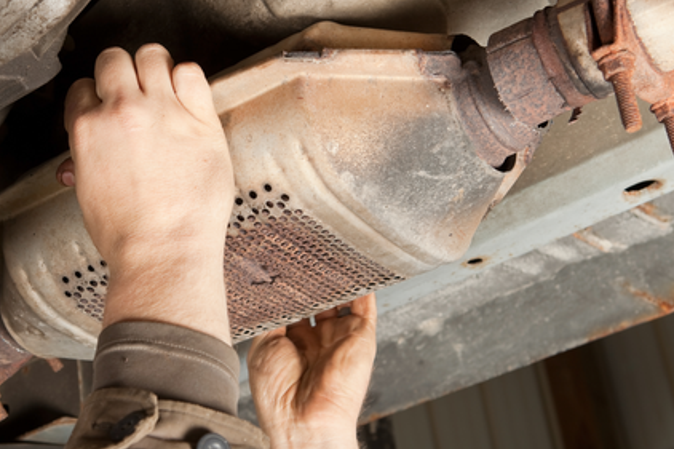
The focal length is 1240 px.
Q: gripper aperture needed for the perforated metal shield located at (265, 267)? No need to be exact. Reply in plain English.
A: Approximately 0.10 metres.
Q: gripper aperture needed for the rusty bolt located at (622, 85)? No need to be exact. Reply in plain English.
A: Approximately 0.01 metres.
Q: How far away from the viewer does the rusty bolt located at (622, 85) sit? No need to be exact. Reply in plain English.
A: Estimated at 0.70 metres.
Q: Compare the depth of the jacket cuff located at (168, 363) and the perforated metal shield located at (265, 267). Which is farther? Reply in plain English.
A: Probably the perforated metal shield.
